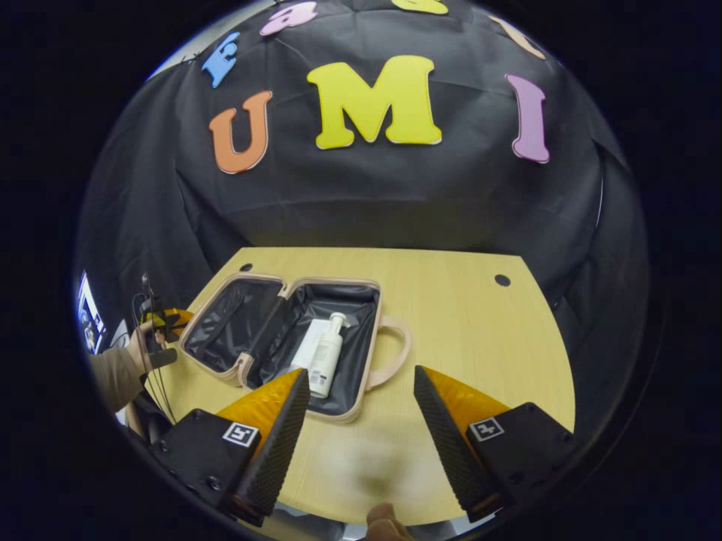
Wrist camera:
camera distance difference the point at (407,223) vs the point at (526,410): 68.3 centimeters
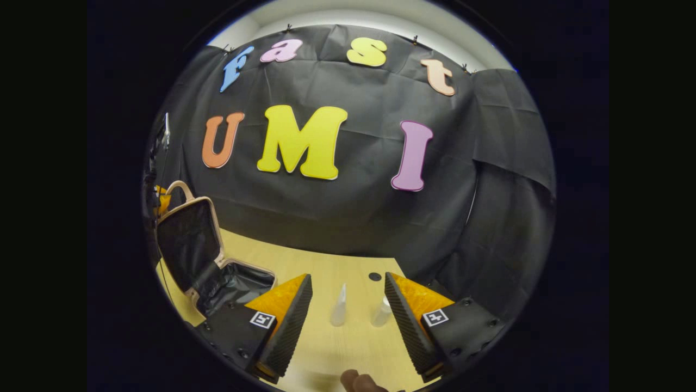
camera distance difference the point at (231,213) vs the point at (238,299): 30.6 centimeters
